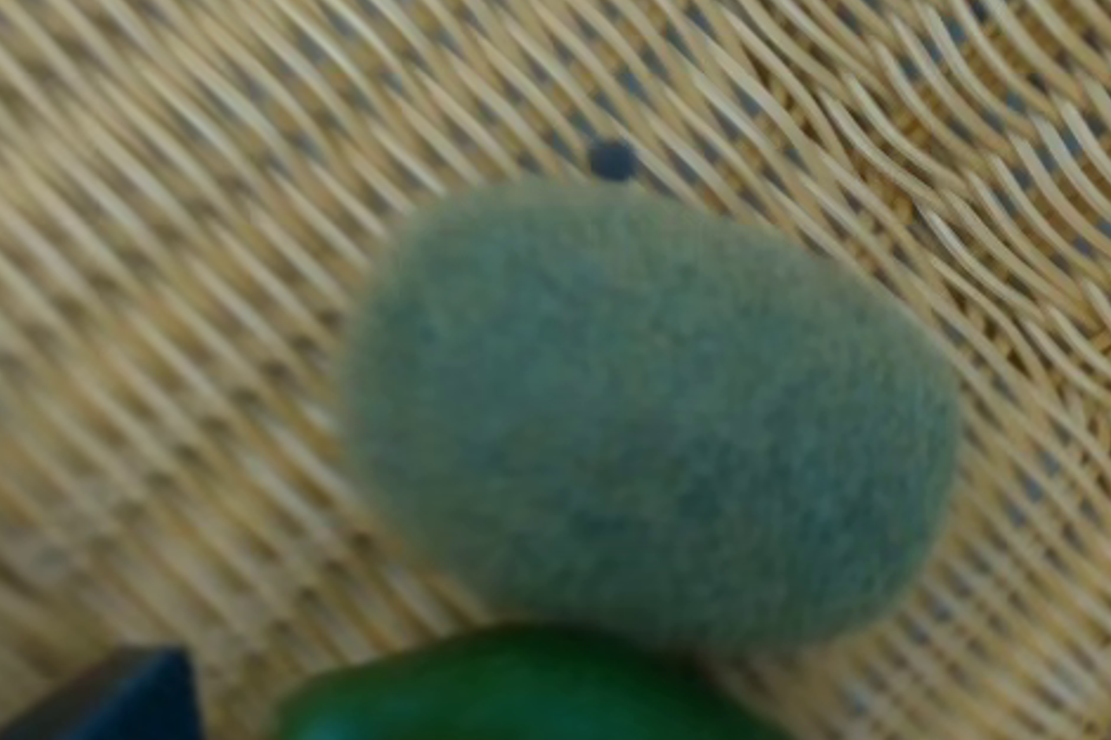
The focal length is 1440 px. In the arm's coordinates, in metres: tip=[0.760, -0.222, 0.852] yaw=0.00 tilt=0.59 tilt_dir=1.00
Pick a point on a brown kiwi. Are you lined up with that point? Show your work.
Brown kiwi: at (660, 412)
Spot straight below the gripper: (589, 648)
Offset right in the image: about 0.005 m
Offset up in the image: about 0.026 m
Image right, in the arm's axes = (cos(yaw), sin(yaw)) = (cos(0.00), sin(0.00)) = (1.000, 0.000)
Image up, in the arm's axes = (-sin(yaw), cos(yaw)) = (0.000, 1.000)
Move = offset right * image right + offset up * image up = 0.005 * (1.000, 0.000) + 0.026 * (0.000, 1.000) = (0.005, 0.026) m
Target = tip + move = (0.760, -0.222) + (0.005, 0.026) = (0.765, -0.196) m
Length of the move = sqrt(0.005^2 + 0.026^2) = 0.026 m
Lined up (within 0.02 m)? 0.026 >= 0.02, so no
